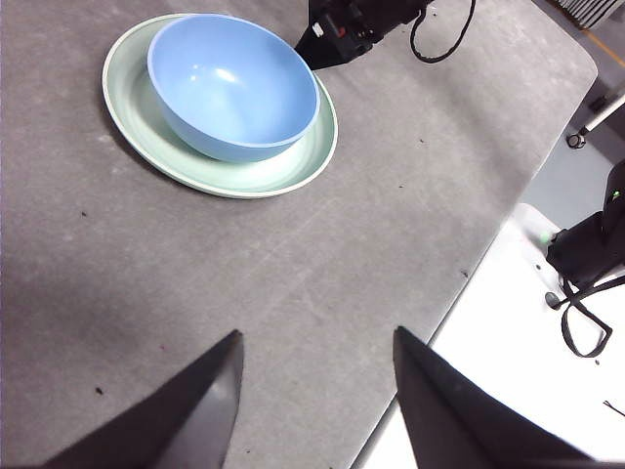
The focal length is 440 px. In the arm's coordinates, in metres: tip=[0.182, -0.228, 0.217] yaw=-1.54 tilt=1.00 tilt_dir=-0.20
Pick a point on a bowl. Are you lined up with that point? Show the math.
Bowl: pixel (231, 83)
Spot straight below the gripper: (217, 451)
Offset right in the image ≈ -0.028 m (measured parallel to the ground, though from here the point appears right of the landing spot)
Offset up in the image ≈ 0.311 m
Image right, in the arm's axes = (cos(yaw), sin(yaw)) = (cos(-1.54), sin(-1.54)) = (0.031, -1.000)
Image up, in the arm's axes = (-sin(yaw), cos(yaw)) = (1.000, 0.031)
Move = offset right × image right + offset up × image up = -0.028 × (0.031, -1.000) + 0.311 × (1.000, 0.031) = (0.310, 0.038) m
Goal = tip + move = (0.182, -0.228) + (0.310, 0.038) = (0.492, -0.190) m
Distance to move = √(0.310² + 0.038²) = 0.312 m
Lined up (within 0.02 m)? 0.312 ≥ 0.02, so no
